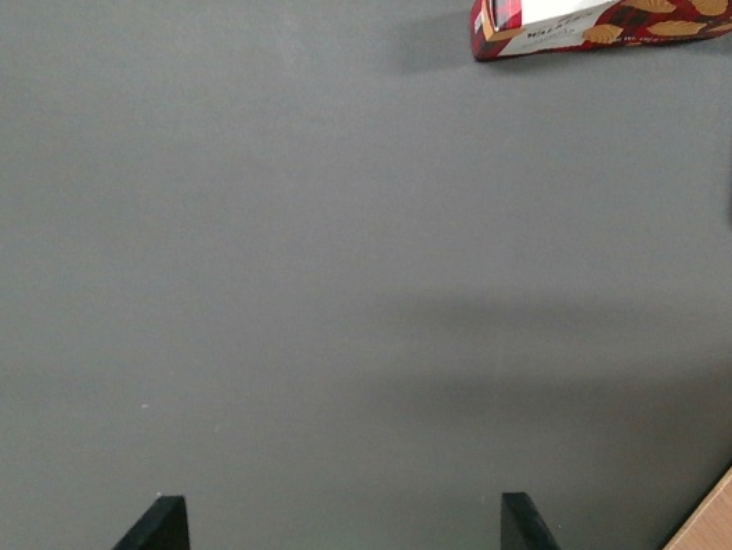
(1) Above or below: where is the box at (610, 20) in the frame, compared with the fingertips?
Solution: above
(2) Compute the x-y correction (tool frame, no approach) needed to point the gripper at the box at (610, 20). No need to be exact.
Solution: right: 194 millimetres / up: 247 millimetres
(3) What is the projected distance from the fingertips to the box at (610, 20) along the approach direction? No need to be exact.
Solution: 298 millimetres
